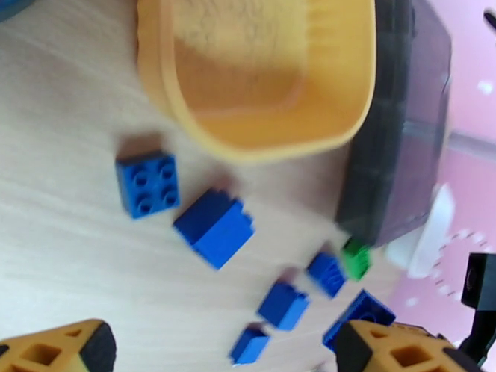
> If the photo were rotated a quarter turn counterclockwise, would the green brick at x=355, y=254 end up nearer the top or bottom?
Top.
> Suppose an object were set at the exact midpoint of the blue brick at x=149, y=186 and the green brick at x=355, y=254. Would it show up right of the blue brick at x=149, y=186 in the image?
Yes.
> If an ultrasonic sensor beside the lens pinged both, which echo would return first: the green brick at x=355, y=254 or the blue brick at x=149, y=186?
The blue brick.
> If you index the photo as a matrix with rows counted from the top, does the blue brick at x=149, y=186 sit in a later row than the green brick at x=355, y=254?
No.
